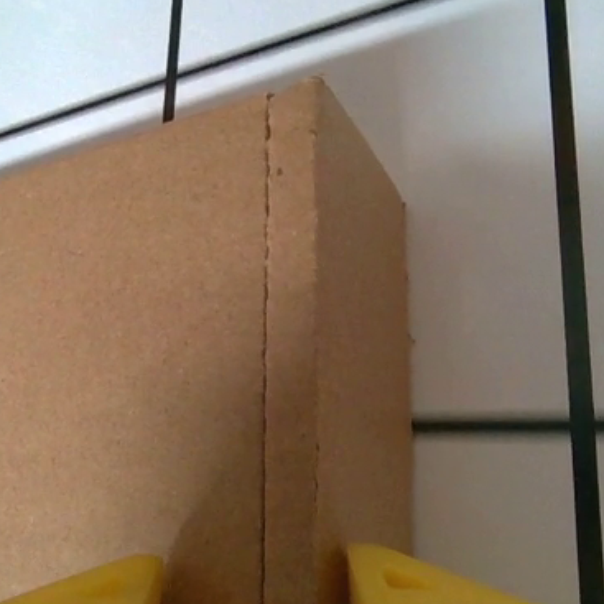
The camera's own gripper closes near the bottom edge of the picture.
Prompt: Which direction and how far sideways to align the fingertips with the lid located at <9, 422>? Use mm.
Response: left 45 mm

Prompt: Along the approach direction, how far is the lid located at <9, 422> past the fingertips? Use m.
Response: ~0.034 m

